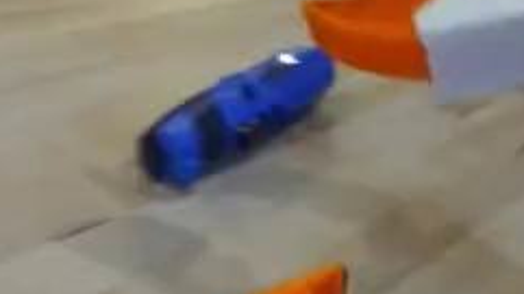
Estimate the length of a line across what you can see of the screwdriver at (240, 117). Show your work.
Physical size ≈ 4.8 cm
Endpoints: (218, 82), (257, 145)
Size in the image = √((257 - 218)² + (145 - 82)²) = 74 px
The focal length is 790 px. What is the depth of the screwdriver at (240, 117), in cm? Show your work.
Distance from the camera = focal length × physical size / size in the image = 790 × 4.8 / 74 = 51.2 cm
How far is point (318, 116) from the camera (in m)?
0.62
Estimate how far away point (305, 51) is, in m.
0.58
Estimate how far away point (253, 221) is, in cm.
49.8
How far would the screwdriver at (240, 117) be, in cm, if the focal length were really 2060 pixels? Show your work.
Distance from the camera = focal length × physical size / size in the image = 2060 × 4.8 / 74 = 133.6 cm
